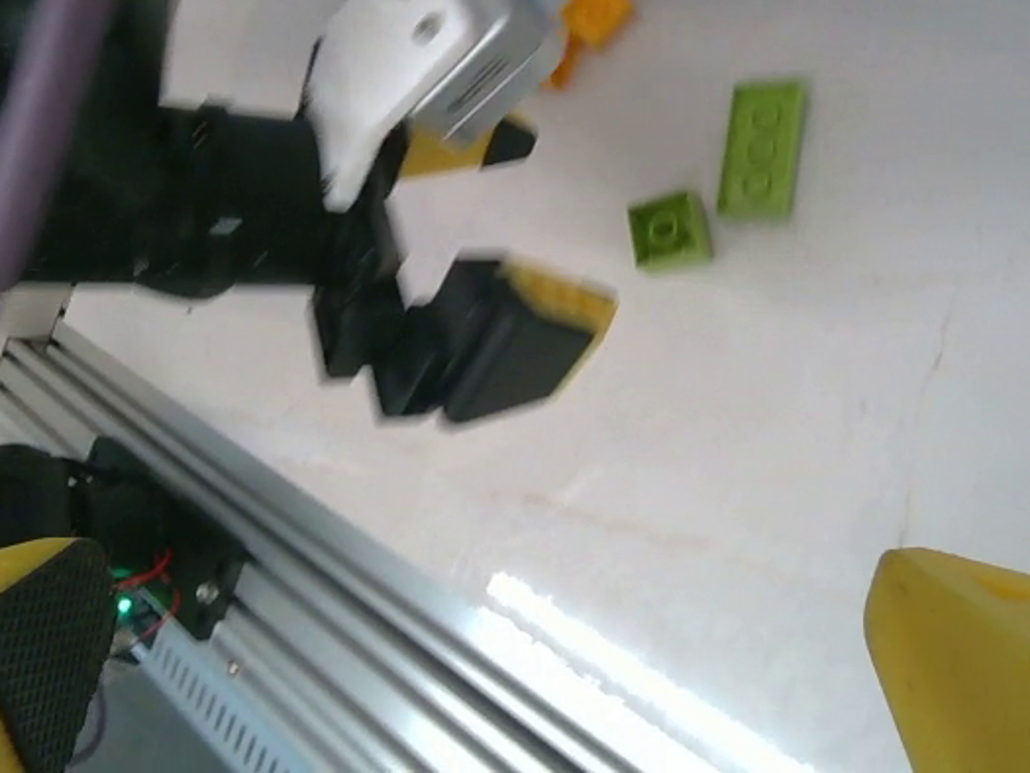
<question>Trading the positions of the green lego @ (768, 110) and the square orange-yellow brick @ (593, 16), which of them, the green lego @ (768, 110) or the square orange-yellow brick @ (593, 16), moves to the right?</question>
<answer>The square orange-yellow brick.</answer>
<question>If I drag the square orange-yellow brick @ (593, 16) straight away from the green lego @ (768, 110), which way does it move in the image, left or right?</question>
<answer>Left.</answer>
